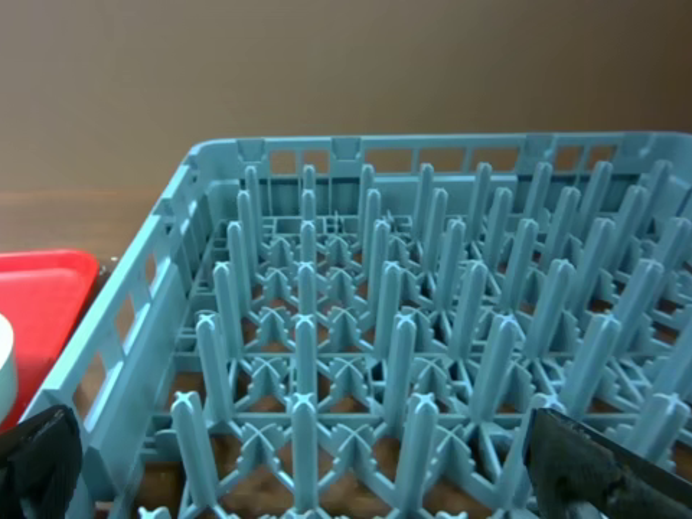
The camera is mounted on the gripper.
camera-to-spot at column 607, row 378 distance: 31.4 cm
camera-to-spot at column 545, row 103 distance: 59.3 cm
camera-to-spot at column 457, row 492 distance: 26.2 cm
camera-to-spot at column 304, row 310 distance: 29.7 cm
